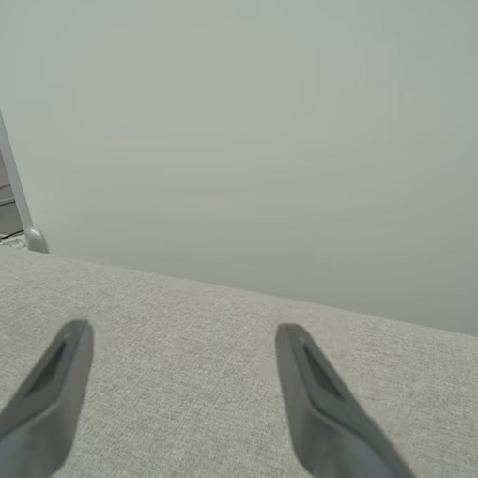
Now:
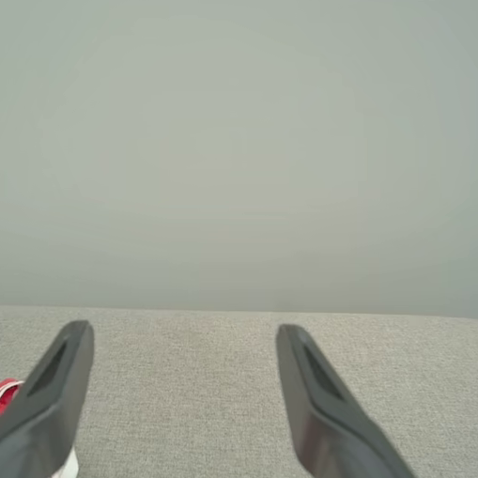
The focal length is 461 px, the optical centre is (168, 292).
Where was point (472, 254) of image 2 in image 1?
out of view
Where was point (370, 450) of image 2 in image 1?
on the gripper
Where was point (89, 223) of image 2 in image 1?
[349, 187]
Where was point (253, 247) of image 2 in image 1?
out of view
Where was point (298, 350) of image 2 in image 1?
on the gripper
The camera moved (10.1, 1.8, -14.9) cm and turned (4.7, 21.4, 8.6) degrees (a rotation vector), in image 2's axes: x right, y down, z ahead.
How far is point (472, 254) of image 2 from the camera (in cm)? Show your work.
In image 1: out of view, so can't triangulate
Estimated depth ≈ 63.8 cm
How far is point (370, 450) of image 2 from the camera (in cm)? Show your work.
In image 1: it moves with the camera, so can't triangulate
Estimated depth ≈ 7.3 cm
